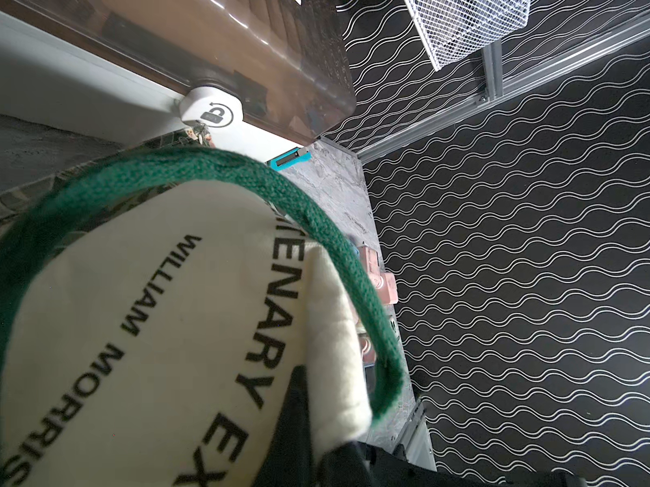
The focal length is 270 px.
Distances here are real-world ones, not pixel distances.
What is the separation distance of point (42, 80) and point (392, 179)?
0.879 meters

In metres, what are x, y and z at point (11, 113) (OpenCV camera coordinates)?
(-0.260, -0.102, 0.215)

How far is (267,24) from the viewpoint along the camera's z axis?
20.0 cm

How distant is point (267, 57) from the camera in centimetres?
21.4

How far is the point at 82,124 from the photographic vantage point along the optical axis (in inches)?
9.61

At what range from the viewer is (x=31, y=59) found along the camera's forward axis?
0.167m

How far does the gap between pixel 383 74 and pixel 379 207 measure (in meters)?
0.438

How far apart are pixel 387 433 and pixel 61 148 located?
75.7cm

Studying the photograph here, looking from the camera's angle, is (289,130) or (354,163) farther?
(354,163)

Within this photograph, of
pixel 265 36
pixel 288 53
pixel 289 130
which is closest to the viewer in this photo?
pixel 265 36

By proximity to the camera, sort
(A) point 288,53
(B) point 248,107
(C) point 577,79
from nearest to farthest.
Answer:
1. (A) point 288,53
2. (B) point 248,107
3. (C) point 577,79

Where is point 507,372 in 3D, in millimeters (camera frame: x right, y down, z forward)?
(488, 322, 756)

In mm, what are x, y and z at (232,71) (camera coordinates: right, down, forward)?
(-77, -133, 217)

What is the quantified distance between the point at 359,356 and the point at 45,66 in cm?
26.2

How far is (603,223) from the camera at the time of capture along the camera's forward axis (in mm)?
650

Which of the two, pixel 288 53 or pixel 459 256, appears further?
pixel 459 256

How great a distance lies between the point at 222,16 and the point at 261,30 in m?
0.031

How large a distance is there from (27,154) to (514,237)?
930 mm

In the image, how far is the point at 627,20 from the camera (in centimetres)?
59.4

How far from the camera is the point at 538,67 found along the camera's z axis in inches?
26.98

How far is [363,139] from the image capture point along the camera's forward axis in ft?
2.886

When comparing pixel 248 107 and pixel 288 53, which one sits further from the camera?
pixel 248 107

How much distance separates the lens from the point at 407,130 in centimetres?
87.8
